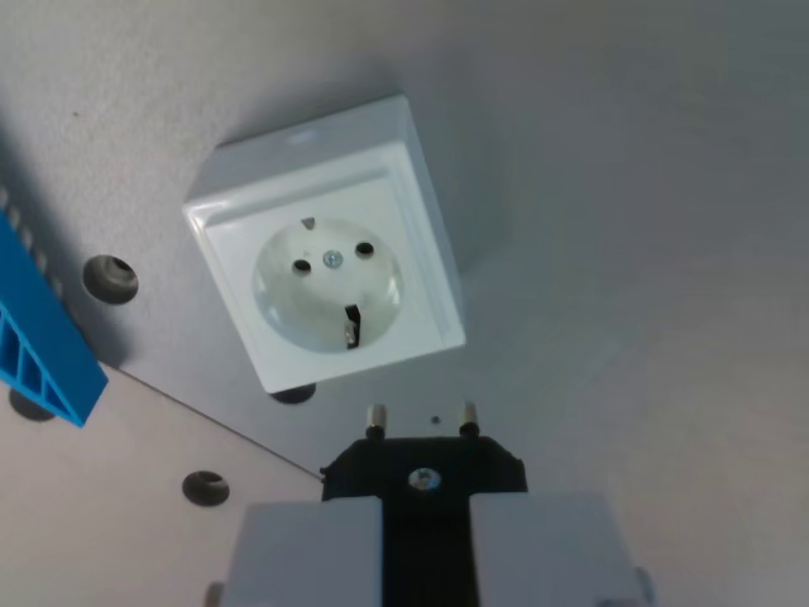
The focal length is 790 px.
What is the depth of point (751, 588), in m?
0.32
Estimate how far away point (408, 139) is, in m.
0.21
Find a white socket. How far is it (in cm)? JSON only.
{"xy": [316, 221], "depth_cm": 21.2}
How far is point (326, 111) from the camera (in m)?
0.23
